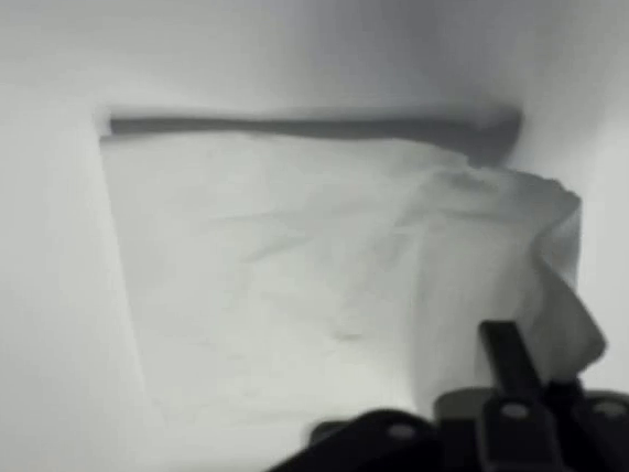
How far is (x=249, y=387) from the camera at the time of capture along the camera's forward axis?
0.266m

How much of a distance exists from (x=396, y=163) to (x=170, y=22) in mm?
68

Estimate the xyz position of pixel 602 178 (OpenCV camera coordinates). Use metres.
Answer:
(0.081, -0.016, 0.226)

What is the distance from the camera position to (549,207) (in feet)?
0.640

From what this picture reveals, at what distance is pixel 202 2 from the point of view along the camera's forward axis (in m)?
0.202

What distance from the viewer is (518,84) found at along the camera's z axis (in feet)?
0.693

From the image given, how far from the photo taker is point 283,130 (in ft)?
0.718

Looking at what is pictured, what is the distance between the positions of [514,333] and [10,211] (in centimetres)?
14.9

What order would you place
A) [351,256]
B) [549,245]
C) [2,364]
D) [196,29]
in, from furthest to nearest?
[2,364], [351,256], [196,29], [549,245]

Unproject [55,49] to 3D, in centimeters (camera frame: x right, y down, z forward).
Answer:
(-6.4, -4.6, 20.9)

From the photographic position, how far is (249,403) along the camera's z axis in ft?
0.888

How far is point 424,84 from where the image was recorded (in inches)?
8.33

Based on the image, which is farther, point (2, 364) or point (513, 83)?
point (2, 364)

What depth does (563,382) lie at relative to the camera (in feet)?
0.447

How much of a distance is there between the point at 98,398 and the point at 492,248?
0.487 feet

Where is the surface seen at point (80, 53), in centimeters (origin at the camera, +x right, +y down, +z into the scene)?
(-5.8, -4.5, 20.9)

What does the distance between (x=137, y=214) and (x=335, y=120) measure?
62mm

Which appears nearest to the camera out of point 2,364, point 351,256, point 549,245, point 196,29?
point 549,245

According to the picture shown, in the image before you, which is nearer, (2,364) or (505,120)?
(505,120)

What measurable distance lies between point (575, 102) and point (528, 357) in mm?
94

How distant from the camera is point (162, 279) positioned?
0.794ft

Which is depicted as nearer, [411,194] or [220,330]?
[411,194]

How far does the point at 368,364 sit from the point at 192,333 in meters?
0.057
